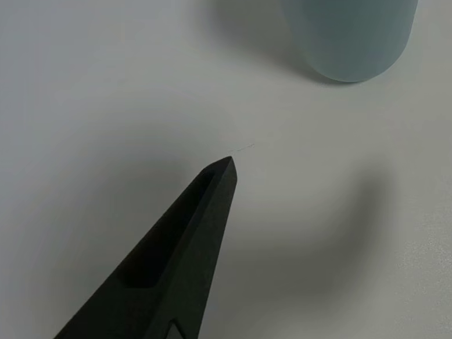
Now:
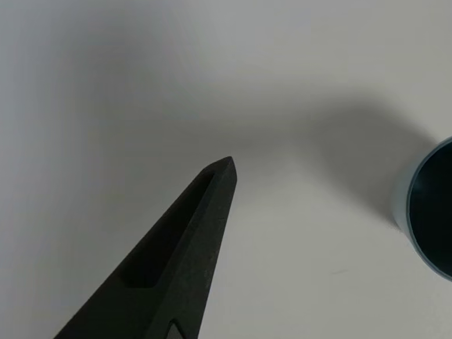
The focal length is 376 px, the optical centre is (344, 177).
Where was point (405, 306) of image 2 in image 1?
[332, 185]
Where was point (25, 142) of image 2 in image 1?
out of view
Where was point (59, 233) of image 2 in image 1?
out of view
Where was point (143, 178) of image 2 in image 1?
[5, 91]
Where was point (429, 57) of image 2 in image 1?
out of view
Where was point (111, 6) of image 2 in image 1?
out of view
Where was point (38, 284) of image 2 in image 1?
out of view
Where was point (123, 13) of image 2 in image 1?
out of view
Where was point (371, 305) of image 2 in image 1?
[287, 191]
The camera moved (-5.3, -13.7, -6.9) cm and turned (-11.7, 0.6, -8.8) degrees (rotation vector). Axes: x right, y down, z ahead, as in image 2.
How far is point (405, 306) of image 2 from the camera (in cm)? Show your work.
Same point in image 1: (332, 185)
Lens distortion: small
Corrected for the turn = (332, 185) rotated by (11.7, -0.6, 8.8) degrees = (333, 105)
Parallax in y = 105 - 306 = -201 px
Pixels from centre = 105 - 177 = -72 px
Depth = (focal length * move down - pixels from centre * move ahead) / parallax = (376 * (-13.7) - (-72) * (-6.9)) / (-201) = (-5151.2 - 496.8) / (-201) = -5648 / (-201) = 28.1 cm
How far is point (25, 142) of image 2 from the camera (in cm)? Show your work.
Same point in image 1: out of view, so can't triangulate
Estimated depth ~ 29.0 cm
